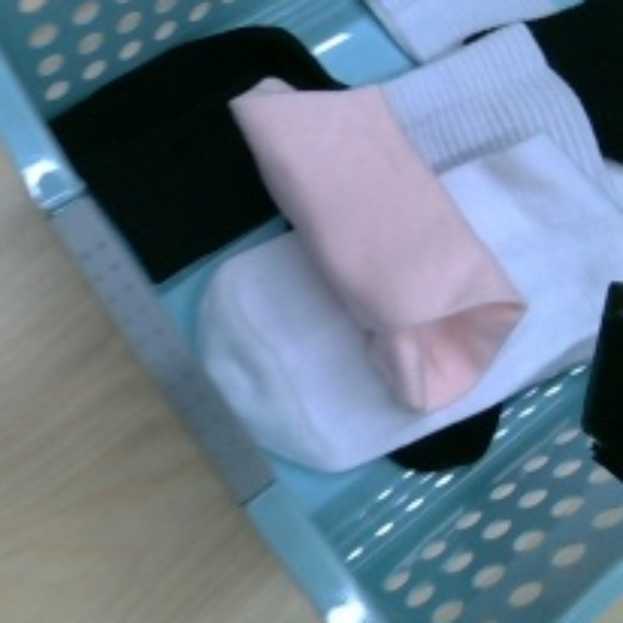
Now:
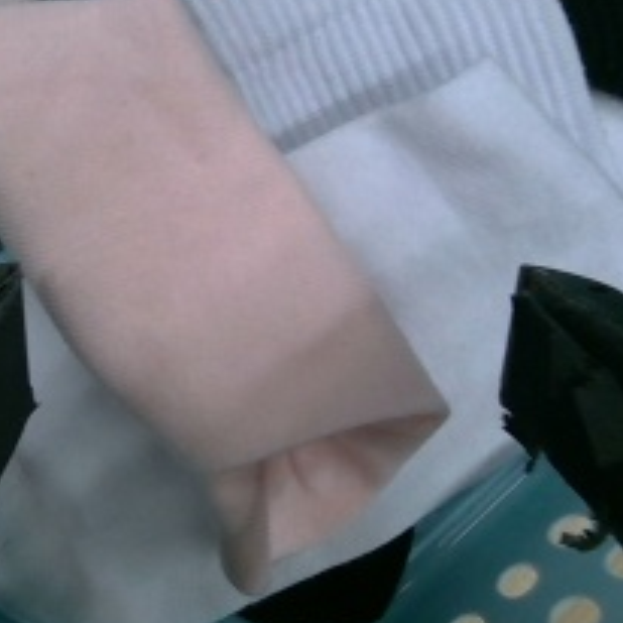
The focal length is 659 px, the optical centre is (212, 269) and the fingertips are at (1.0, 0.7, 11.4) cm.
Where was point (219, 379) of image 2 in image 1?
[405, 278]
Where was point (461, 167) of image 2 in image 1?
[528, 190]
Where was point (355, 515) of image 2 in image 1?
[466, 388]
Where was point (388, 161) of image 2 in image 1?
[486, 186]
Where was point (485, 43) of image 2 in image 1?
[539, 125]
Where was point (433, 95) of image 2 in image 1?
[510, 150]
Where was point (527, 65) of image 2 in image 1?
[564, 138]
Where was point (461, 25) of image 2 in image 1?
[524, 115]
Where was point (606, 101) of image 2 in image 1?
[613, 164]
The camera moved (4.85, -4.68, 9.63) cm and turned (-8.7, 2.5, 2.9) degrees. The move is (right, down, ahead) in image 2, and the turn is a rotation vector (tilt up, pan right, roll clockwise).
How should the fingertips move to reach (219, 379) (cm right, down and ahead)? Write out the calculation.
Match in image 1: (405, 278)
Lens distortion: small
Without the rotation = (405, 278) rotated by (8.7, -2.5, -2.9) degrees = (374, 169)
Disparity in y = 169 - 379 = -210 px
Pixels from centre = 169 - 269 = -100 px
Depth = (focal length · move down - pixels from centre · move ahead) / disparity = (659 · (-4.68) - (-100) · 9.63) / (-210) = (-3084.12 - (-963)) / (-210) = -2121.12 / (-210) = 10.1 cm
Right of the camera = (x - centre x) · depth / focal length = (219 - 212) · 10.1 / 659 = 0.1 cm
Down from the camera = (y - centre y) · depth / focal length = (379 - 269) · 10.1 / 659 = 1.7 cm
Offset = (right, down, depth) - fingertips = (0.1, 1.7, 10.1) - (1.0, 0.7, 11.4) = (-0.9, 1.0, -1.3) cm
If I closed now, would that point be between the fingertips? yes
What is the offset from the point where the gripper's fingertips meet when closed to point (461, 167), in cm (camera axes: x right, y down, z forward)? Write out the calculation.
Match in image 1: (528, 190)
Lens distortion: small
Without the rotation = (528, 190) rotated by (8.7, -2.5, -2.9) degrees = (496, 73)
Disparity in y = 73 - 167 = -94 px
Pixels from centre = 73 - 269 = -196 px
Depth = (focal length · move down - pixels from centre · move ahead) / disparity = (659 · (-4.68) - (-196) · 9.63) / (-94) = (-3084.12 - (-1887.48)) / (-94) = -1196.64 / (-94) = 12.7 cm
Right of the camera = (x - centre x) · depth / focal length = (461 - 212) · 12.7 / 659 = 4.8 cm
Down from the camera = (y - centre y) · depth / focal length = (167 - 269) · 12.7 / 659 = -2.0 cm
Offset = (right, down, depth) - fingertips = (4.8, -2.0, 12.7) - (1.0, 0.7, 11.4) = (3.8, -2.7, 1.3) cm
If I closed now, would that point be between the fingertips? no
